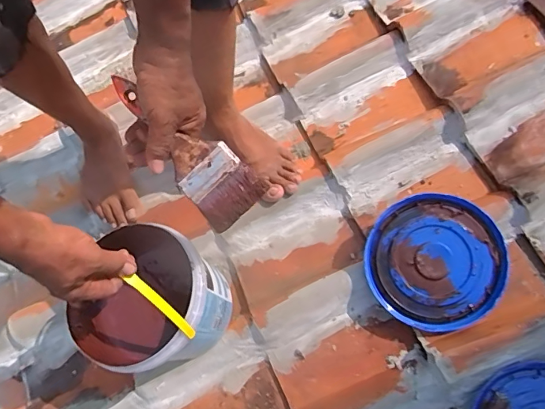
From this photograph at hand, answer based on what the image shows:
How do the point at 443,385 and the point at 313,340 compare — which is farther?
the point at 313,340

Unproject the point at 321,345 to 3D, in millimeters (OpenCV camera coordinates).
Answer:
(82, 235, 740)

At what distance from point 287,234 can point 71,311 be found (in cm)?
37.3

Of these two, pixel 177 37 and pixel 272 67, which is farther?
pixel 272 67

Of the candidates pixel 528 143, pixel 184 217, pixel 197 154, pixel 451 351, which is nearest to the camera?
pixel 197 154

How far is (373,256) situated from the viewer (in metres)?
0.72

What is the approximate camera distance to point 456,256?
2.241ft

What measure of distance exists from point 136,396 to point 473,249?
2.044 ft

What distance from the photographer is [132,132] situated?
525 mm

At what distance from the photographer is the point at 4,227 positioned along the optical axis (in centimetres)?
39.9

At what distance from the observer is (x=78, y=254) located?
447 mm

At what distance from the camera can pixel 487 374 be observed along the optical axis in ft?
2.07

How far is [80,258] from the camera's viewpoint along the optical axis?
45.2 cm

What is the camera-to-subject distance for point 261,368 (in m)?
0.76

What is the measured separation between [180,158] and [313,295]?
13.59 inches

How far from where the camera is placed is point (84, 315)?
0.67 m

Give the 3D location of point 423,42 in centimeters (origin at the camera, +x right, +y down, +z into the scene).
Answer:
(28.1, -30.2, 82.7)

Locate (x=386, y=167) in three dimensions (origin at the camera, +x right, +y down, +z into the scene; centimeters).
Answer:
(20.3, -6.6, 78.8)

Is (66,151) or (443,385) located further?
(66,151)

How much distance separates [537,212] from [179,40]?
22.96 inches

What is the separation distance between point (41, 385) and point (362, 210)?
69.2cm

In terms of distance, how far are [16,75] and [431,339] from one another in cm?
74.5

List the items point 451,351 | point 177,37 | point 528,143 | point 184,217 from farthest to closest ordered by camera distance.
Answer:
point 184,217 → point 528,143 → point 451,351 → point 177,37
